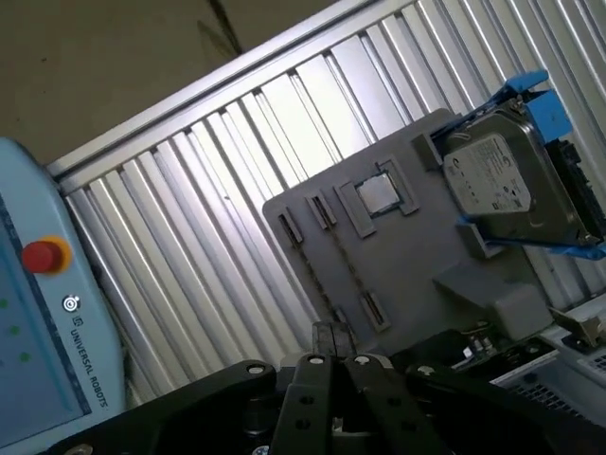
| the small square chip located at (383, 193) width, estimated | 1.3 inches |
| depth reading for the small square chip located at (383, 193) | 14.0 inches |
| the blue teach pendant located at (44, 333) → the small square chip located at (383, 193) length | 13.8 inches |
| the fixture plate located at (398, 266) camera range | 14.5 inches |
